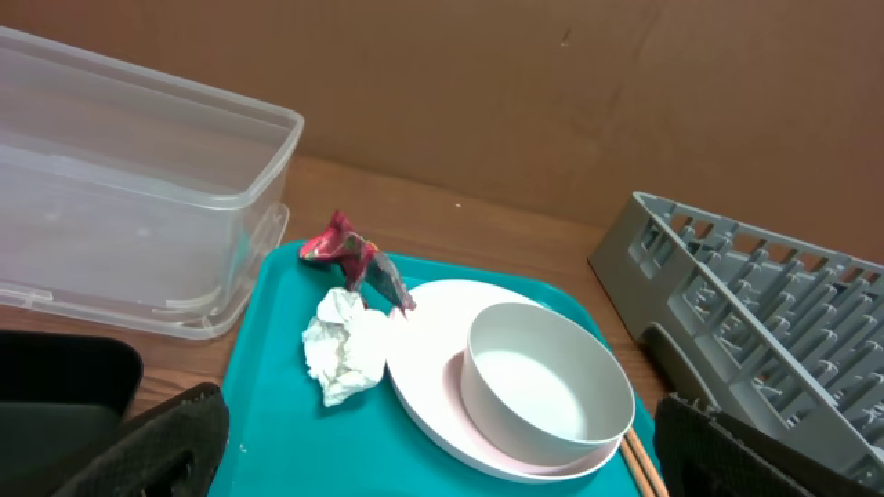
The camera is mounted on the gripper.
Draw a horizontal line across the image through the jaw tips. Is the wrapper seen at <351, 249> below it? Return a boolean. false
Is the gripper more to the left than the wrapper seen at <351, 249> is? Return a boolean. false
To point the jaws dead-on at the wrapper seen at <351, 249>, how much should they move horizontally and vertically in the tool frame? 0.066 metres left, 0.070 metres down
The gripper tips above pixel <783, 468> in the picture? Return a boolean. true
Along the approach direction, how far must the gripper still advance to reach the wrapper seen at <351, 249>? 0.220 metres
